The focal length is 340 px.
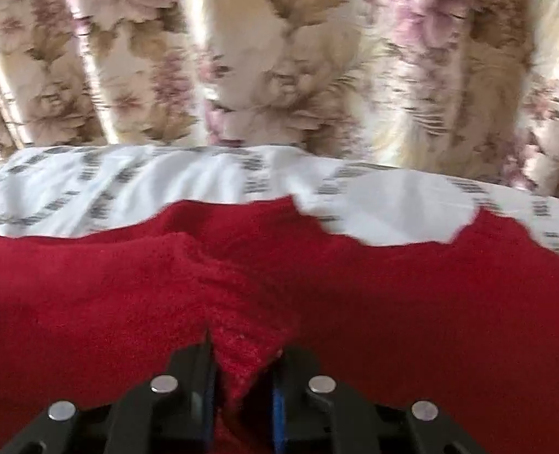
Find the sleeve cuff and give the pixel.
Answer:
[249, 354]

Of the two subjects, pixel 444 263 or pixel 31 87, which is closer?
pixel 444 263

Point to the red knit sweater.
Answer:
(486, 337)

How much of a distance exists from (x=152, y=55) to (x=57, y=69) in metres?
0.214

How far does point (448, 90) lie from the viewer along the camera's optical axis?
30.3cm

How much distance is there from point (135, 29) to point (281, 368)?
1.694 feet

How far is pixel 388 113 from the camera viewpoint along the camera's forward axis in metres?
0.356

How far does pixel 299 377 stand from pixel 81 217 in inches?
10.13

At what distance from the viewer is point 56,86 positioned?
1.594 ft

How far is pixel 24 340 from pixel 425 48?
15.31 inches

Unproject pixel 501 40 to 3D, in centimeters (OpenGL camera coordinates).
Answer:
(31.1, 25.1, -33.2)

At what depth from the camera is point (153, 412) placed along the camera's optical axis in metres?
0.066

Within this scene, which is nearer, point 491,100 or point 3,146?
point 491,100

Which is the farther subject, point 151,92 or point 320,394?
point 151,92

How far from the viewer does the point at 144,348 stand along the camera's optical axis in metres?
0.121

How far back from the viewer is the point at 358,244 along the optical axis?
0.212 m

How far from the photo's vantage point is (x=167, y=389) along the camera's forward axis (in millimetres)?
73

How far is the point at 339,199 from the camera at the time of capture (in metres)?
0.252

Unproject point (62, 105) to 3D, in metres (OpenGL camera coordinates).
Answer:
(-0.408, 0.238, -0.514)
